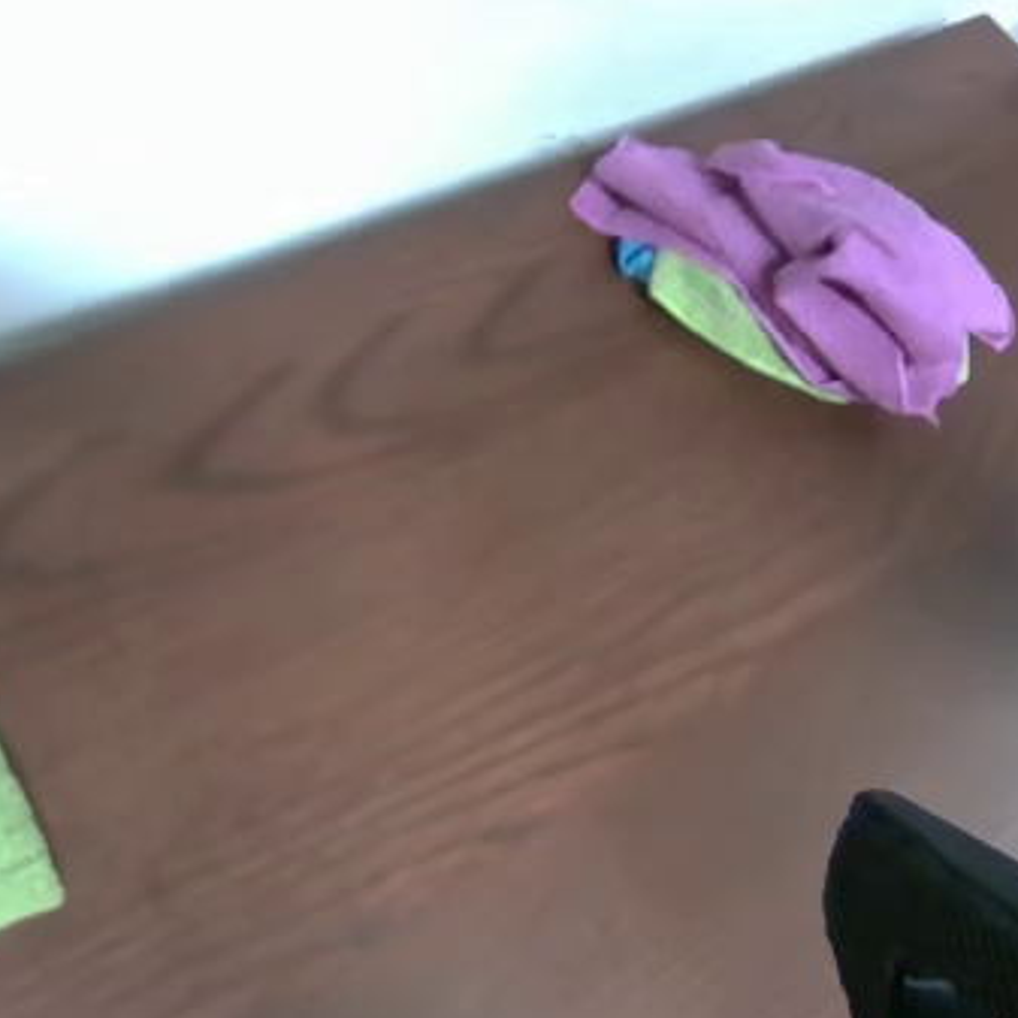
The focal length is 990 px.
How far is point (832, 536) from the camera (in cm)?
60.1
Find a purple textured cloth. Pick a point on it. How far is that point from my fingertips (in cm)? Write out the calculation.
Where the fingertips would meet: pixel (359, 837), depth ≈ 9.5 cm
Purple textured cloth: pixel (868, 291), depth ≈ 56.2 cm
Ahead = object depth - fingertip depth = 56.2 - 9.5 = 46.7 cm
Right of the fingertips ≈ 28.8 cm
Down from the fingertips ≈ -14.8 cm
Distance = sqrt(ahead^2 + right^2 + down^2) = sqrt(46.7^2 + 28.8^2 + (-14.8)^2) = 56.8 cm
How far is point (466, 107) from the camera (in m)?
0.63
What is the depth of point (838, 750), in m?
0.54
